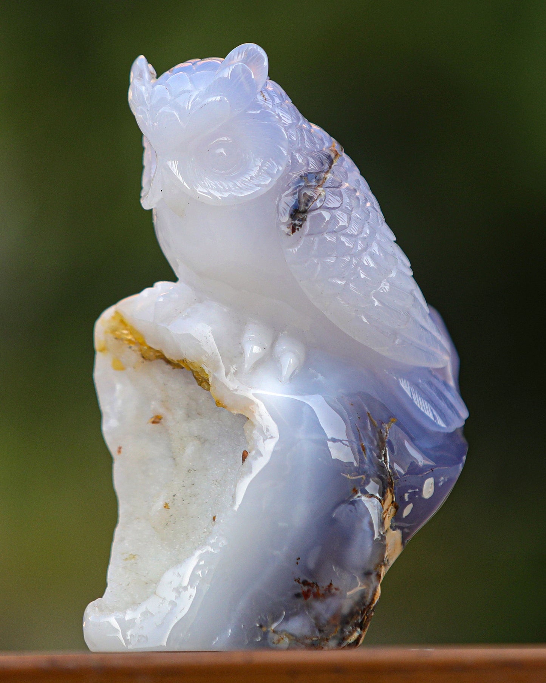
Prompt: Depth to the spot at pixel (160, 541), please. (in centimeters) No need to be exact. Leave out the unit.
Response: 19

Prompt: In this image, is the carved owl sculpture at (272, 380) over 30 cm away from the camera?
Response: Nope

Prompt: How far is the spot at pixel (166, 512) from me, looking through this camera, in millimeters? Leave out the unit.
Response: 195

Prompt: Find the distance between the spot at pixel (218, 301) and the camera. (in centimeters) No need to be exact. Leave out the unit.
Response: 19

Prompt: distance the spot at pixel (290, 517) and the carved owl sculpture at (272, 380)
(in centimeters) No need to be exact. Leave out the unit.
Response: 2

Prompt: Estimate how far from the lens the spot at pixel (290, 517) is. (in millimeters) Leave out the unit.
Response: 175

